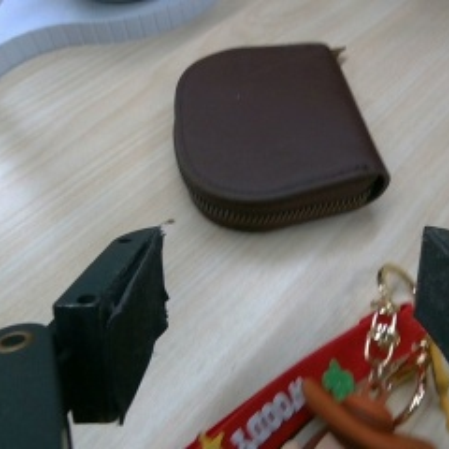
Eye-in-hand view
estimated width of the brown zip pouch at column 268, row 131 = 0.088 m.
sensor-to-brown zip pouch at column 268, row 131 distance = 0.183 m.
